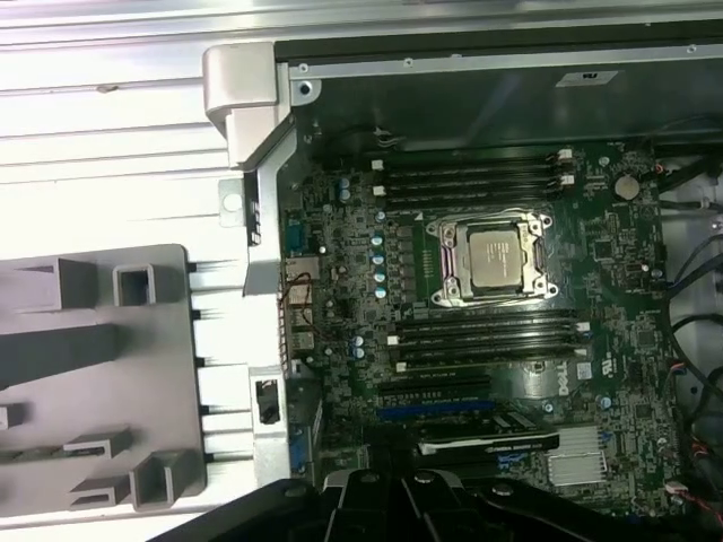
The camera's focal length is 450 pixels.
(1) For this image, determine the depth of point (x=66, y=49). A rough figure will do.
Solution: 38 centimetres.
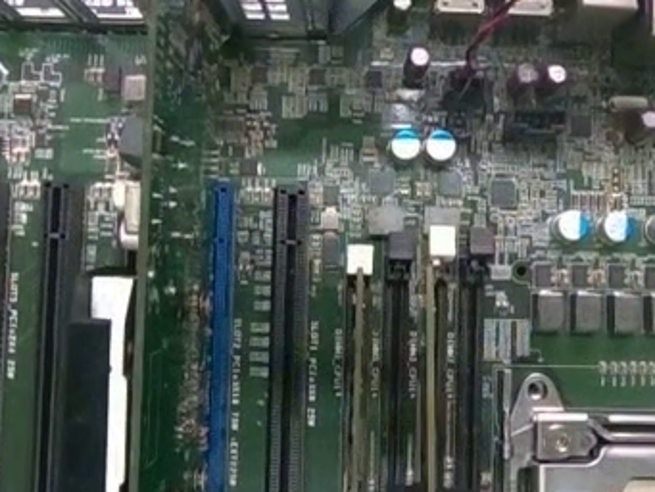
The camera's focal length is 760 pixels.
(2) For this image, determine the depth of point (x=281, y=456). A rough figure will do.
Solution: 20 centimetres.
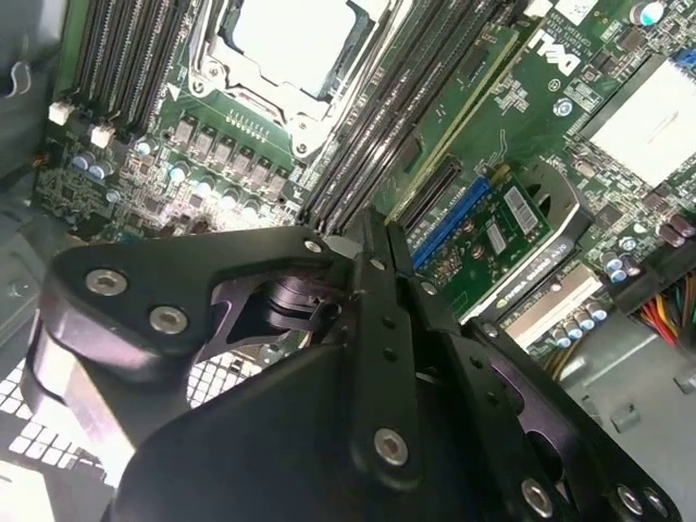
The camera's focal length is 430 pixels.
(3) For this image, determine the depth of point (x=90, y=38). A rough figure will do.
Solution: 19 centimetres.
